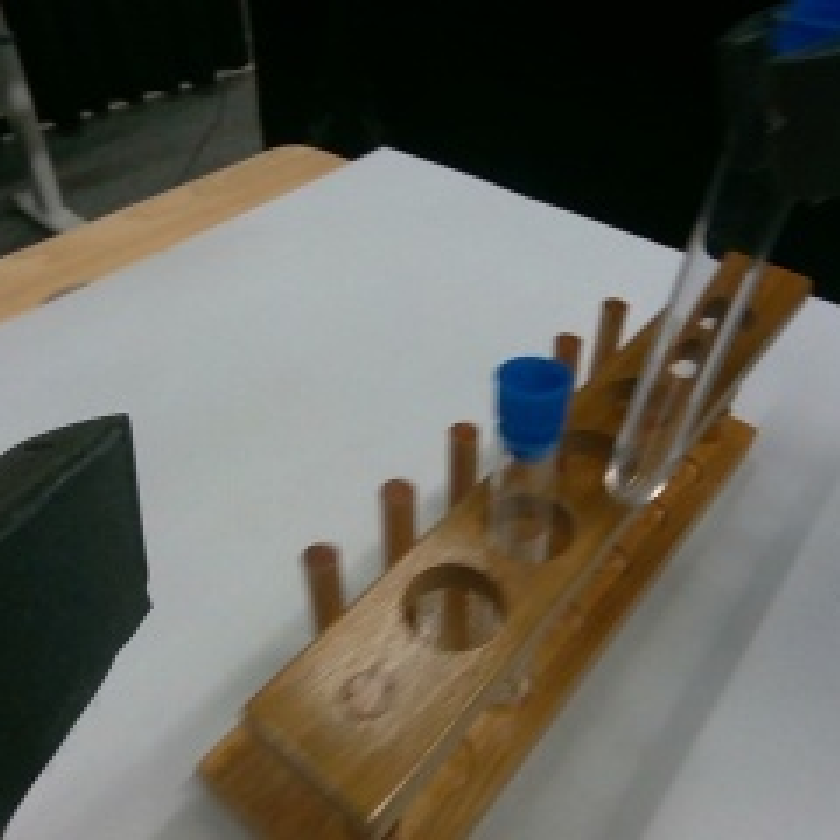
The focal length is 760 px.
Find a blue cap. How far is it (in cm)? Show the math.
Location: (533, 376)
Endpoints: (535, 358), (535, 456)
Size in pixels = 456 - 358 = 98 px
Actual size: about 2.1 cm
Depth = focal length * actual size / size in pixels = 760 * 2.1 / 98 = 16.3 cm
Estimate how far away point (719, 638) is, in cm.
26.1
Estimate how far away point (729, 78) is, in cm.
13.2
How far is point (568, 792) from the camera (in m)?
0.221
